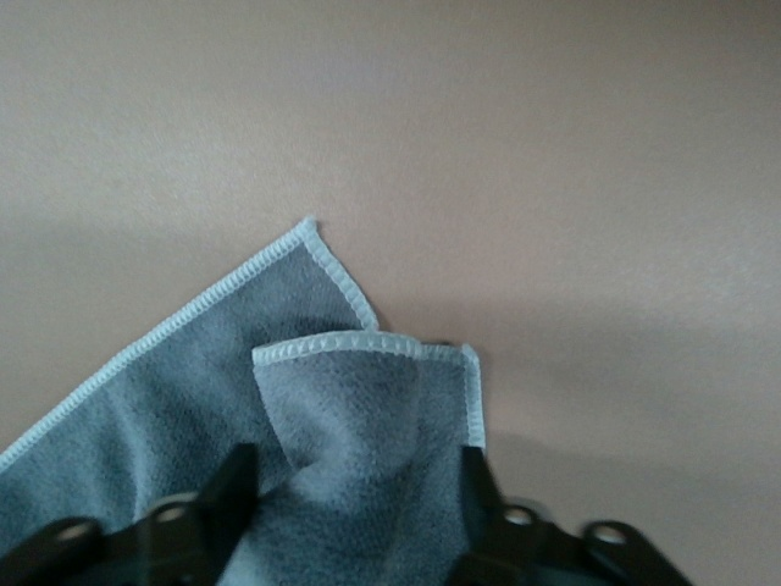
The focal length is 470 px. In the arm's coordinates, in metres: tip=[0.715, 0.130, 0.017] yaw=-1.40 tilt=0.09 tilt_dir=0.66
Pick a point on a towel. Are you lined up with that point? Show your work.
Towel: at (354, 427)
Spot straight below the gripper: (362, 466)
Gap right in the picture ≈ 0.001 m
Gap up in the picture ≈ 0.024 m
Picture right, in the arm's axes = (cos(yaw), sin(yaw)) = (cos(-1.40), sin(-1.40)) = (0.170, -0.985)
Picture up, in the arm's axes = (-sin(yaw), cos(yaw)) = (0.985, 0.170)
Move = gap right × picture right + gap up × picture up = 0.001 × (0.170, -0.985) + 0.024 × (0.985, 0.170) = (0.024, 0.003) m
Goal = tip + move = (0.715, 0.130) + (0.024, 0.003) = (0.739, 0.133) m
Length of the move = √(0.024² + 0.003²) = 0.024 m
Lined up (within 0.02 m)? 0.024 ≥ 0.02, so no
